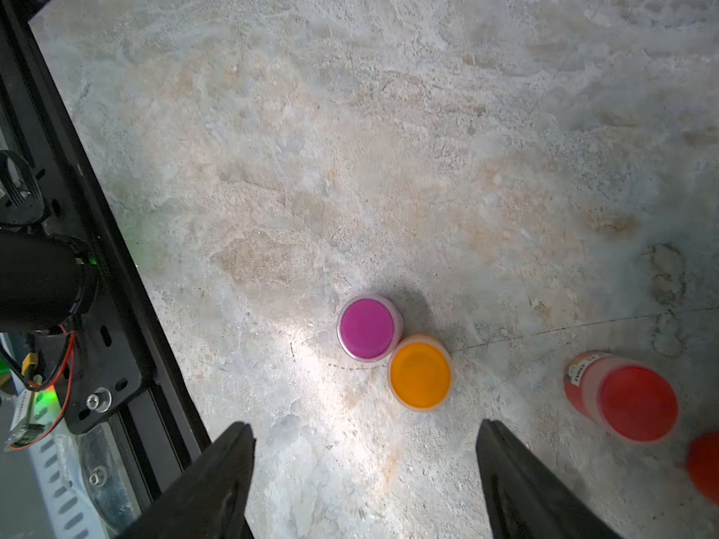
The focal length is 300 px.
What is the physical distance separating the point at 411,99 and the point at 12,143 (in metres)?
0.346

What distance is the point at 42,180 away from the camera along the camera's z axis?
0.250m

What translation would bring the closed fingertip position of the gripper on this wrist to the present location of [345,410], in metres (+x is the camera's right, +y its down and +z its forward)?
(-0.009, 0.032, 0.093)

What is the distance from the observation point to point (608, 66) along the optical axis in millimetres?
179

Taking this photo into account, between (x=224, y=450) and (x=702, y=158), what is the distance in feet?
0.855

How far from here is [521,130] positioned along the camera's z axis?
185 millimetres

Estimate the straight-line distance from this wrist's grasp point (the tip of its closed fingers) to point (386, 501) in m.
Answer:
0.114

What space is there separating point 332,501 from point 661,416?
17.1 cm

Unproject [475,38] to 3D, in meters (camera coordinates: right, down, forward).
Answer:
(0.076, -0.142, 0.197)

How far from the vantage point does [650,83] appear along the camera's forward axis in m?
0.173

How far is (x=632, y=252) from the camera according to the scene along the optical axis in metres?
0.166

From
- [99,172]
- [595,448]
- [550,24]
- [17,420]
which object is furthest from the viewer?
[99,172]

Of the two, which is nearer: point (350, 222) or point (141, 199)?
point (350, 222)

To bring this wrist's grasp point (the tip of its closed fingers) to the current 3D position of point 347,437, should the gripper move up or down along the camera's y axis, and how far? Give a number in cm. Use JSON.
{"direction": "down", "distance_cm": 4.6}

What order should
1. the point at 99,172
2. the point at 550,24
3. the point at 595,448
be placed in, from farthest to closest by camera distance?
1. the point at 99,172
2. the point at 550,24
3. the point at 595,448

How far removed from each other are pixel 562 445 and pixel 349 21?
28.7 centimetres

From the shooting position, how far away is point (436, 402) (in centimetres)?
14.8

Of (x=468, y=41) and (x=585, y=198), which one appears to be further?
(x=468, y=41)

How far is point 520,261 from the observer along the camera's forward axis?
0.581 ft

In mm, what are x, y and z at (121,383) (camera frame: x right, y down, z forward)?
(-169, 75, 215)

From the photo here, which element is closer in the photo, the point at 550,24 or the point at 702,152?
the point at 702,152

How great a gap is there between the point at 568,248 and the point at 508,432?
12.6 centimetres

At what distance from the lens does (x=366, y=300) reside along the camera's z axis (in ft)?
0.525

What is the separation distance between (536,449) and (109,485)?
0.280 m

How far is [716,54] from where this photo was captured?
0.551 feet

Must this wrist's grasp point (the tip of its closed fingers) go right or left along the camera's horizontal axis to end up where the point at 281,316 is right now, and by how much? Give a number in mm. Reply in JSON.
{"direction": "left", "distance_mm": 53}

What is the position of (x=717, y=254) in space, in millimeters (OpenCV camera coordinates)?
(188, -8, 158)
